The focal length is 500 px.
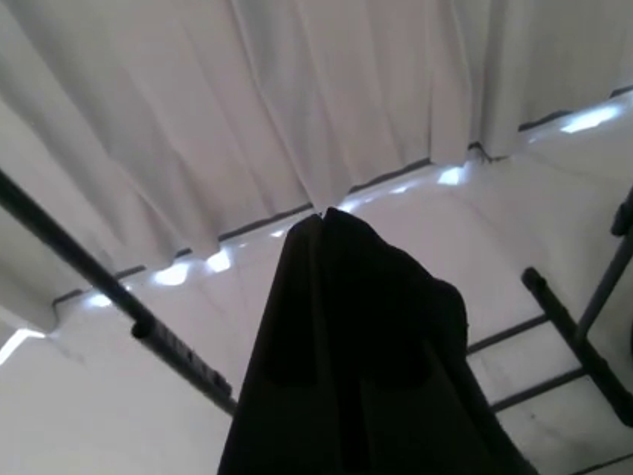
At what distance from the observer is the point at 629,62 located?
1.458 m

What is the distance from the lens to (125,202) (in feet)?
4.289

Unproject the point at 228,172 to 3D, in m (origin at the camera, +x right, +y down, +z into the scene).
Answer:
(-0.251, -0.185, 1.401)

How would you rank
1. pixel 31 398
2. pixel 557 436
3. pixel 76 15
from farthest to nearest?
pixel 31 398 > pixel 557 436 > pixel 76 15

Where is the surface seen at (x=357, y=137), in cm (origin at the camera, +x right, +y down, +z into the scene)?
(11.6, -28.5, 142.6)

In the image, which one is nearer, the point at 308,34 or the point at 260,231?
the point at 308,34

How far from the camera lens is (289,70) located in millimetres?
1193

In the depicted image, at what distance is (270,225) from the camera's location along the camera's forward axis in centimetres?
152.7

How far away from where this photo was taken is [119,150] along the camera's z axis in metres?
1.181

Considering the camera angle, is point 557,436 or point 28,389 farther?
point 28,389

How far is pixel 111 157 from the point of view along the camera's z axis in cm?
116.3

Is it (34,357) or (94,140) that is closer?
(94,140)

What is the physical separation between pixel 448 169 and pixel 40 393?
4.492 ft

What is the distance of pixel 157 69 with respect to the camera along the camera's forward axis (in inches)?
42.86

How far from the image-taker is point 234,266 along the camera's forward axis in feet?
4.877

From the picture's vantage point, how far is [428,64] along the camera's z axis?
131.6cm

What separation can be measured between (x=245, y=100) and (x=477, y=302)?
776mm

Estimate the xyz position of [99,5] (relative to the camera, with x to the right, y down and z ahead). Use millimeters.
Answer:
(-423, -453, 938)

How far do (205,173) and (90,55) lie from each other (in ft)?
1.493

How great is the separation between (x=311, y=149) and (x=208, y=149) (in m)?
0.280

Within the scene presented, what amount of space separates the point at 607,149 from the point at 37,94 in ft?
4.920

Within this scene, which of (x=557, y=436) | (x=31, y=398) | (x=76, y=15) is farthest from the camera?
(x=31, y=398)

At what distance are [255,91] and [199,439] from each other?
874 mm
